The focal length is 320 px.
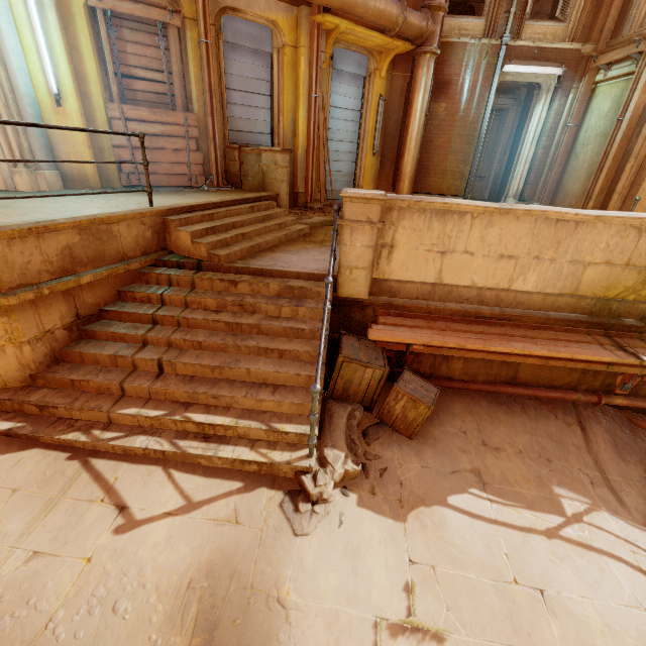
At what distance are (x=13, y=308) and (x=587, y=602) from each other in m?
6.81

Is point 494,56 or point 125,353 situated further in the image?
point 494,56

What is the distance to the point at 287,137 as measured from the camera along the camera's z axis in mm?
8531

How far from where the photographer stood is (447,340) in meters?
4.38

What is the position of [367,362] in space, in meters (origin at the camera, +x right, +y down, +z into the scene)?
(0.61, 0.54, 4.39)

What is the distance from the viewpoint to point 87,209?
468cm

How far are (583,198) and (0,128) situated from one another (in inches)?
512

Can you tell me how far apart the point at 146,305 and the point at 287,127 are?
6303 millimetres

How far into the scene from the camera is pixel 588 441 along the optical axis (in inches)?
196

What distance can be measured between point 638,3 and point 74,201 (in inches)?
544

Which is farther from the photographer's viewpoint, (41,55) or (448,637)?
(41,55)

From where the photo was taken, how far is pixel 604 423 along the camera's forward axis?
17.0 ft

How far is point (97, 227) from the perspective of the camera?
14.0 feet

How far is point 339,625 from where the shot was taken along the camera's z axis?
268 cm

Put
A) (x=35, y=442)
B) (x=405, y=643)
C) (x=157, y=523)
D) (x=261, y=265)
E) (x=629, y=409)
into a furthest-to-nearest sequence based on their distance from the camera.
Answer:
1. (x=629, y=409)
2. (x=261, y=265)
3. (x=35, y=442)
4. (x=157, y=523)
5. (x=405, y=643)

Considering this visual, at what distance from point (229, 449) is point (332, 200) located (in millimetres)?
7795

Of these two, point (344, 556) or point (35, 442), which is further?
point (35, 442)

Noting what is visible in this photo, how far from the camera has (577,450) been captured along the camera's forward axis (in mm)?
4863

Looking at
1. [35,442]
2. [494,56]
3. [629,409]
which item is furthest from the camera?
[494,56]

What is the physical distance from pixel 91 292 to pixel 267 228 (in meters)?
3.21

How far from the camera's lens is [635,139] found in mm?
7691

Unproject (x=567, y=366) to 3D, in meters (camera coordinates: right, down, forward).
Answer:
(3.63, 0.65, 4.79)

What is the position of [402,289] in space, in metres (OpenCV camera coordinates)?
(1.20, -0.51, 4.90)
